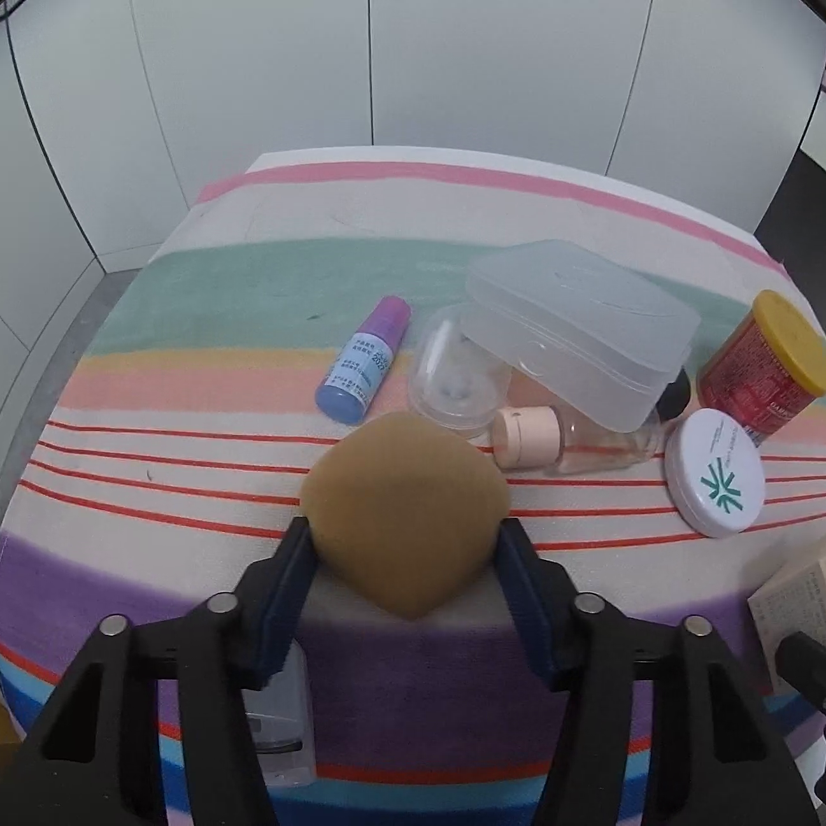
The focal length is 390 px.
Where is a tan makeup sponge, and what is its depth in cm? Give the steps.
Location: (404, 505)
Opposite edges: (345, 580), (463, 439)
Apparent span = √((463 − 345)² + (580 − 439)²) = 184 px
Real span ≈ 5.4 cm
Depth = focal length × real span / apparent span = 390 × 5.4 / 184 = 11.4 cm
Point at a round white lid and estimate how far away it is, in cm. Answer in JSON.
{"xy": [711, 459], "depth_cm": 12.0}
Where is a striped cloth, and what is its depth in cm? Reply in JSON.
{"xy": [181, 442], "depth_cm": 13.9}
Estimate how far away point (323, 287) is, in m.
0.179
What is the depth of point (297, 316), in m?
0.170
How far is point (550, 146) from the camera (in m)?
0.549
